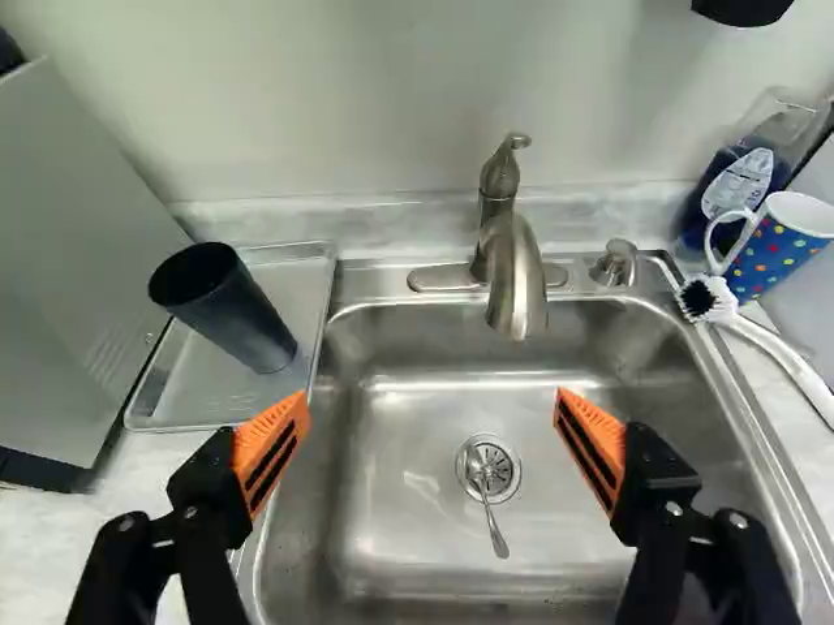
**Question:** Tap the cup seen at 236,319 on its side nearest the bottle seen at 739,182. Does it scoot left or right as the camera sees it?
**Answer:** left

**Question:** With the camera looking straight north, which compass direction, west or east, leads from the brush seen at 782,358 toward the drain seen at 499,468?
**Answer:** west

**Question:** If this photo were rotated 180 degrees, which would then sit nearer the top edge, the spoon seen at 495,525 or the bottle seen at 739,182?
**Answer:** the spoon

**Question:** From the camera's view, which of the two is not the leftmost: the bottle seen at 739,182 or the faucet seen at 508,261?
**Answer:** the bottle

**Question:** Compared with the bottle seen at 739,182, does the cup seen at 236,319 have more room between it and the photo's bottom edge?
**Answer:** no

